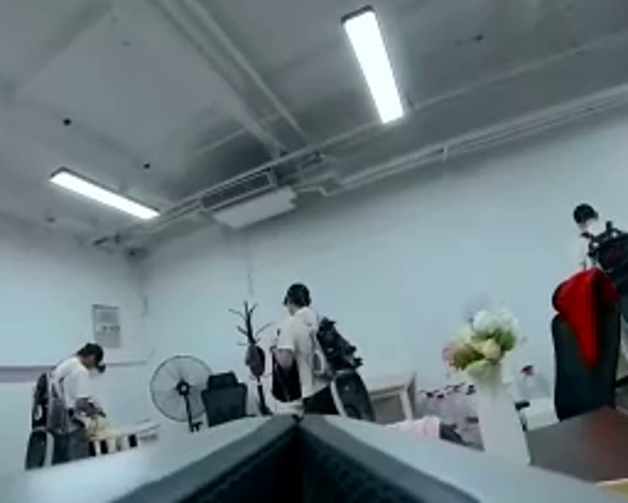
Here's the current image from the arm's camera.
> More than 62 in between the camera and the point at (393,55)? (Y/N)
Y.
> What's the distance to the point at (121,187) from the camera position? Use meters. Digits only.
3.893
